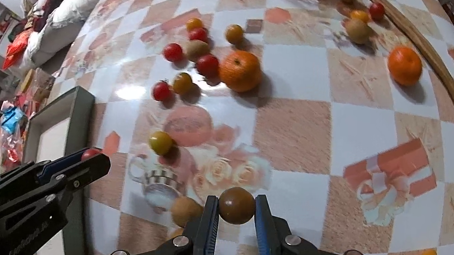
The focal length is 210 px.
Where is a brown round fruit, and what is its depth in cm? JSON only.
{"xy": [235, 203], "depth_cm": 10.8}
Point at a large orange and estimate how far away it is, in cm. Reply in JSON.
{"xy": [240, 73], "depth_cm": 15.8}
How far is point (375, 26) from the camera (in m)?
0.165
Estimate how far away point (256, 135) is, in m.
0.171
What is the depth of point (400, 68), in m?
0.128
